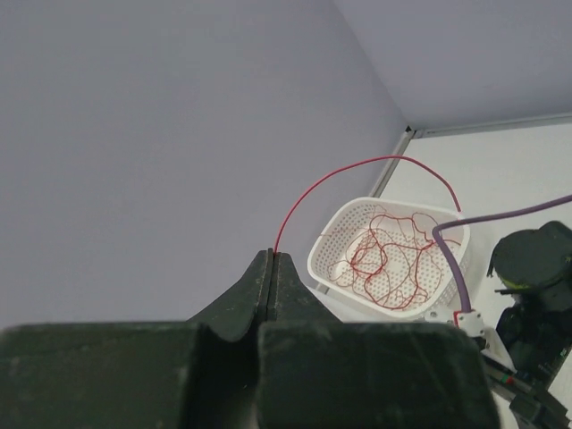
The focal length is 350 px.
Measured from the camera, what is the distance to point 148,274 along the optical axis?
647mm

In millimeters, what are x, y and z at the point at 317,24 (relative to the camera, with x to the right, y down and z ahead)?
(69, -465, 829)

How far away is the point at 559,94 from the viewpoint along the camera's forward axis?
75.4 centimetres

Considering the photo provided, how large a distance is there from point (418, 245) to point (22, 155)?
2.437 ft

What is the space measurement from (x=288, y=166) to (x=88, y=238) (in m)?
0.439

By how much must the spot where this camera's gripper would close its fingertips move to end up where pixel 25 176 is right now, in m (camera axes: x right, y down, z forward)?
(-0.378, -0.079, 0.355)

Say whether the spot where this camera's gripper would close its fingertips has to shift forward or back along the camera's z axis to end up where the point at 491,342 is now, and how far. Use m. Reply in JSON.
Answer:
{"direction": "forward", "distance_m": 0.165}

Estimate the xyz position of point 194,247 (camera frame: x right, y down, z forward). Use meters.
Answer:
(-0.188, 0.055, 0.697)

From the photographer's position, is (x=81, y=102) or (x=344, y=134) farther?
(x=344, y=134)

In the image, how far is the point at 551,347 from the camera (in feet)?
1.013

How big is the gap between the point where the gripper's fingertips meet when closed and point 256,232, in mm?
639

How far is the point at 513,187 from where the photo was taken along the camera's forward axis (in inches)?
28.23

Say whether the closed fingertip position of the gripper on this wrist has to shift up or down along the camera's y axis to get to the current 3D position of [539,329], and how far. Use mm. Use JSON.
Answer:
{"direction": "down", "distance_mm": 82}

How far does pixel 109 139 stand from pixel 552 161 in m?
0.837

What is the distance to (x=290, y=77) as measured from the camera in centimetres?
79.7

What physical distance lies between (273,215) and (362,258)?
0.795 feet

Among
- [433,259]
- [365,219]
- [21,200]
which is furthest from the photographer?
[365,219]

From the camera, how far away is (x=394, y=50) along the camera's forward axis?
88.4 cm

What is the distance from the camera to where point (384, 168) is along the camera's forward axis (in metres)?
1.023

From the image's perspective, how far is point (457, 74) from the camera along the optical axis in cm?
84.7

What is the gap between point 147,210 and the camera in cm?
63.1

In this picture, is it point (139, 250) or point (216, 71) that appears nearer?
point (139, 250)

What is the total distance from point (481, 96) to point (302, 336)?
3.310 feet

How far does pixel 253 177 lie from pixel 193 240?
0.619 ft

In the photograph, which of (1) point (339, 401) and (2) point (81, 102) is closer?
(1) point (339, 401)

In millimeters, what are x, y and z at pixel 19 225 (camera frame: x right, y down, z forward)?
(-395, 9, 507)

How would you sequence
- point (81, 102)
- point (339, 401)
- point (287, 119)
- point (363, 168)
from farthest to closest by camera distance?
point (363, 168) → point (287, 119) → point (81, 102) → point (339, 401)
